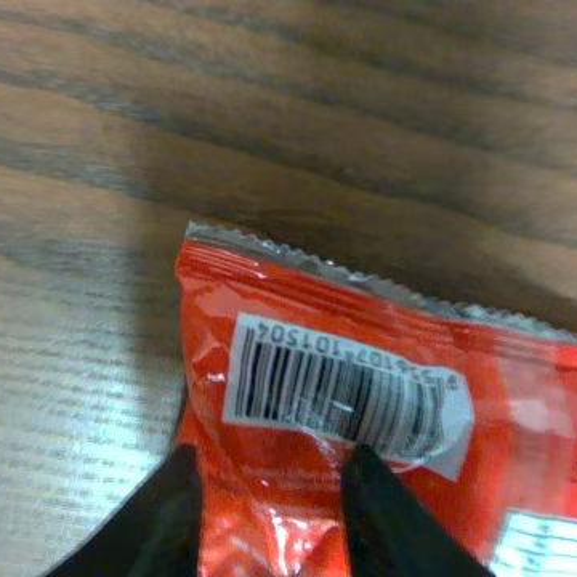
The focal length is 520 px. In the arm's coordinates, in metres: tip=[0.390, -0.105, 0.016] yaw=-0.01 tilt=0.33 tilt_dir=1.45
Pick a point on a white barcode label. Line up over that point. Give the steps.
White barcode label: at (318, 383)
Where the gripper would land: (261, 473)
Offset right in the image ≈ 0.011 m
Offset up in the image ≈ 0.016 m
Image right, in the arm's axes = (cos(yaw), sin(yaw)) = (cos(-0.01), sin(-0.01)) = (1.000, -0.010)
Image up, in the arm's axes = (-sin(yaw), cos(yaw)) = (0.010, 1.000)
Move = offset right · image right + offset up · image up = 0.011 · (1.000, -0.010) + 0.016 · (0.010, 1.000) = (0.011, 0.016) m
New position = tip + move = (0.390, -0.105) + (0.011, 0.016) = (0.401, -0.089) m
Distance to move = √(0.011² + 0.016²) = 0.019 m
Already lined up (within 0.02 m)? 0.019 < 0.02, so yes
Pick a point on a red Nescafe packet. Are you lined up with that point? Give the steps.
Red Nescafe packet: at (539, 430)
Where the gripper would land: (261, 473)
Offset right in the image ≈ 0.056 m
Offset up in the image ≈ 0.005 m
Image right, in the arm's axes = (cos(yaw), sin(yaw)) = (cos(-0.01), sin(-0.01)) = (1.000, -0.010)
Image up, in the arm's axes = (-sin(yaw), cos(yaw)) = (0.010, 1.000)
Move = offset right · image right + offset up · image up = 0.056 · (1.000, -0.010) + 0.005 · (0.010, 1.000) = (0.056, 0.004) m
New position = tip + move = (0.390, -0.105) + (0.056, 0.004) = (0.446, -0.101) m
Distance to move = √(0.056² + 0.004²) = 0.056 m
Lined up (within 0.02 m)? 0.056 ≥ 0.02, so no
